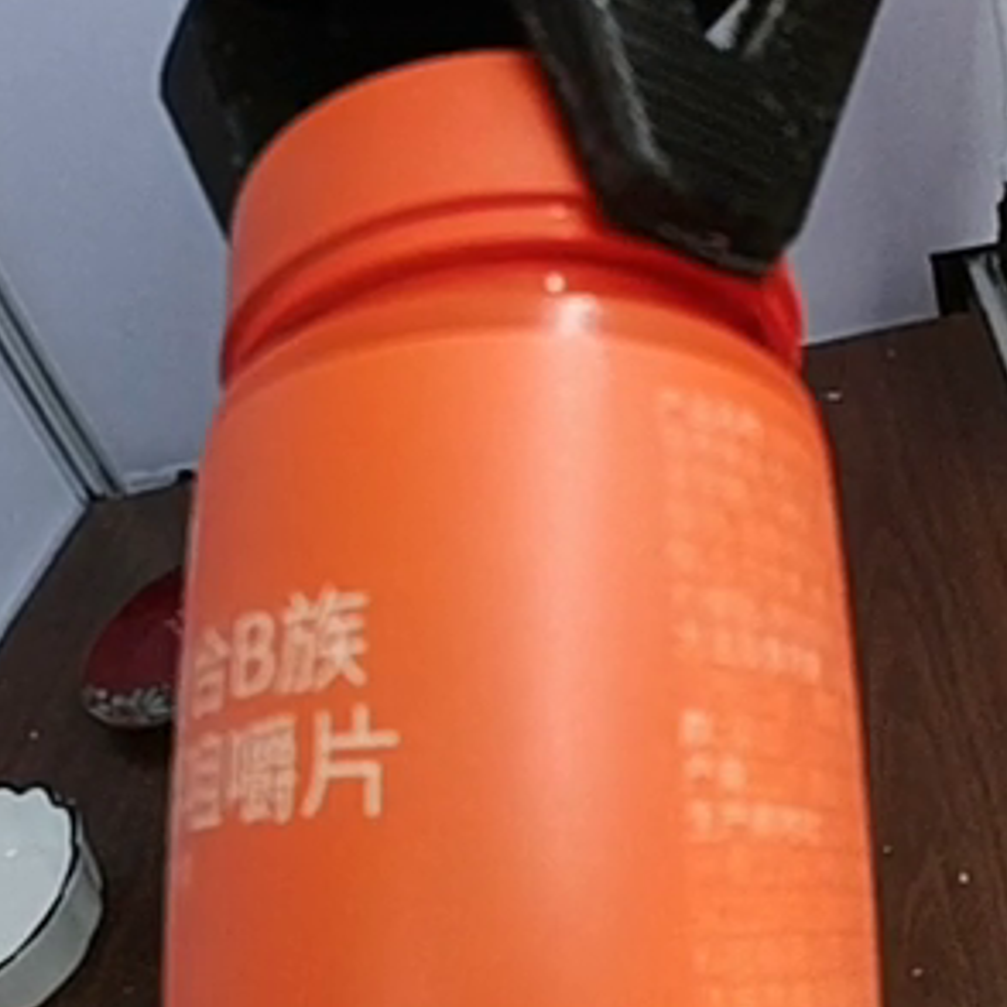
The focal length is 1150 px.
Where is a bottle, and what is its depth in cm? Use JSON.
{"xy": [529, 1001], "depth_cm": 5.7}
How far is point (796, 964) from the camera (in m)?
0.062
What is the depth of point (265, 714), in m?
0.068
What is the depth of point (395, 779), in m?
0.063
